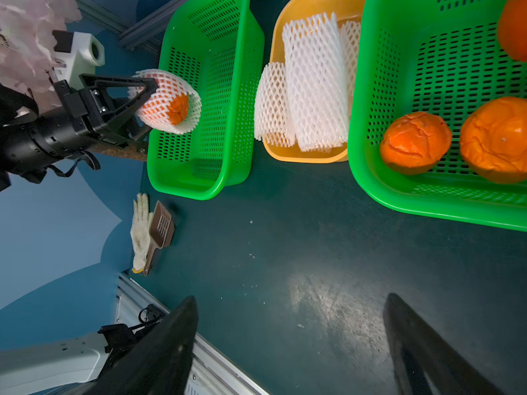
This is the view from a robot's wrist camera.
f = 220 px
Right now, the orange at (508, 129) is 25.1 cm from the gripper tips.
To aim the arm at the perforated green plastic basket at (435, 65), jog it 19.1 cm to the right and 9.1 cm up.
Looking down the gripper's axis, the fingertips are behind the perforated green plastic basket at (435, 65) by 26.0 cm.
